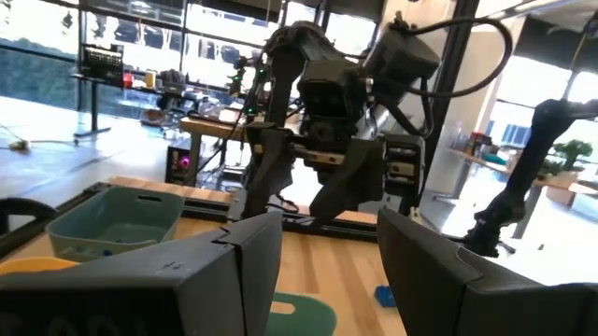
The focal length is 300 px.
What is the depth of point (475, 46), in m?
3.83
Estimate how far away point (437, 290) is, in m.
0.07
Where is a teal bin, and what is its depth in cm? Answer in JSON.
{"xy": [125, 219], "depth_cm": 59.1}
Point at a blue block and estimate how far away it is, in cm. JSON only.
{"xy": [380, 293], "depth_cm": 53.4}
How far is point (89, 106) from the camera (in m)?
4.06
